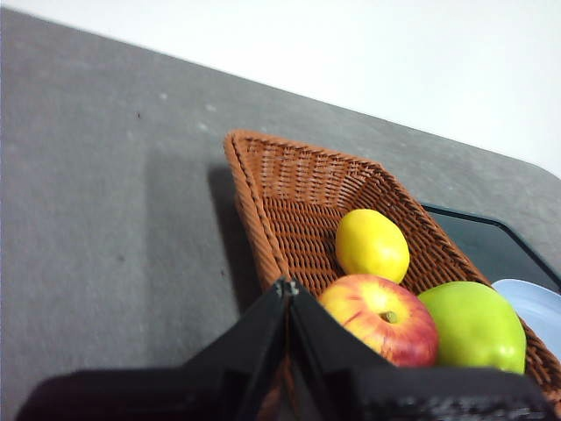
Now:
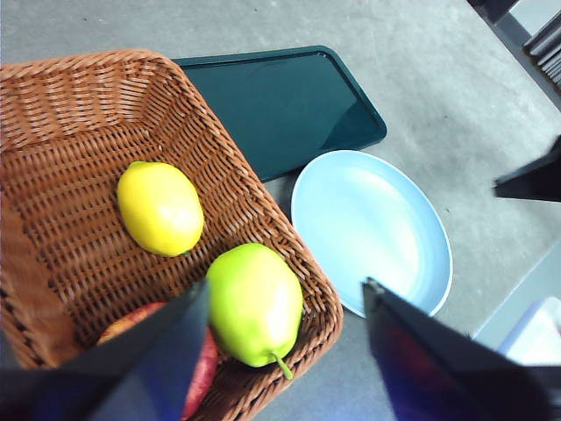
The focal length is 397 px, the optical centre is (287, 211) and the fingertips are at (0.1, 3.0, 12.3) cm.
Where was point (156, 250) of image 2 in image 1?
[366, 270]
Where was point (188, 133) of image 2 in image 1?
[391, 217]
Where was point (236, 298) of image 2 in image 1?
[458, 304]
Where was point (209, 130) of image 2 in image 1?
[413, 211]
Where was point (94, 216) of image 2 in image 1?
[310, 249]
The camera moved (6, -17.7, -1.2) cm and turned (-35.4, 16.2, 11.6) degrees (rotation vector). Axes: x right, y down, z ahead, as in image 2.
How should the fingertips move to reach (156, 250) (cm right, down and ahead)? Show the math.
Same point in image 1: (366, 270)
Lens distortion: small
Corrected for the turn = (366, 270) rotated by (35.4, -16.2, -11.6) degrees = (236, 3)
Shift in y = 3 - 250 = -247 px
Pixels from centre = 3 - 211 = -208 px
Depth = (focal length × move down - pixels from centre × move ahead) / shift = (397 × (-17.7) - (-208) × (-1.2)) / (-247) = (-7026.9 - 249.6) / (-247) = -7276.5 / (-247) = 29.5 cm
Right of the camera = (x - centre x) × depth / focal length = (156 - 287) × 29.5 / 397 = -9.7 cm
Down from the camera = (y - centre y) × depth / focal length = (250 - 211) × 29.5 / 397 = 2.9 cm
Offset = (right, down, depth) - fingertips = (-9.7, 2.9, 29.5) - (0.1, 3.0, 12.3) = (-9.8, -0.1, 17.2) cm
Between the fingers? no
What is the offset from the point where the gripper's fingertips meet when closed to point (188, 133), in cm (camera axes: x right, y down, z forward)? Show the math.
Same point in image 1: (391, 217)
Lens distortion: small
Corrected for the turn = (391, 217) rotated by (35.4, -16.2, -11.6) degrees = (253, -72)
Shift in y = -72 - 133 = -205 px
Pixels from centre = -72 - 211 = -283 px
Depth = (focal length × move down - pixels from centre × move ahead) / shift = (397 × (-17.7) - (-283) × (-1.2)) / (-205) = (-7026.9 - 339.6) / (-205) = -7366.5 / (-205) = 35.9 cm
Right of the camera = (x - centre x) × depth / focal length = (188 - 287) × 35.9 / 397 = -9.0 cm
Down from the camera = (y - centre y) × depth / focal length = (133 - 211) × 35.9 / 397 = -7.1 cm
Offset = (right, down, depth) - fingertips = (-9.0, -7.1, 35.9) - (0.1, 3.0, 12.3) = (-9.1, -10.1, 23.6) cm
Between the fingers? no
